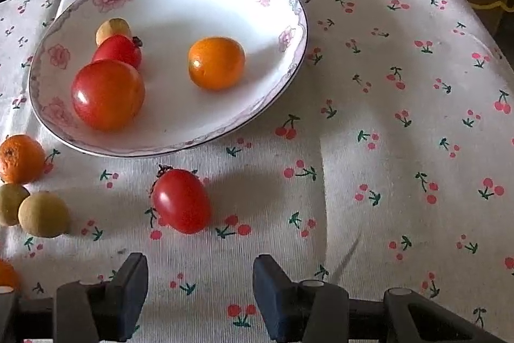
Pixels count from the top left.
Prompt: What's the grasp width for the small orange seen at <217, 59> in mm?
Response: 32 mm.

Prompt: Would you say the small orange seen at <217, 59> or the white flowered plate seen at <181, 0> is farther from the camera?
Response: The white flowered plate.

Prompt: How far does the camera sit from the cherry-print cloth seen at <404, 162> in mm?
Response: 196 mm.

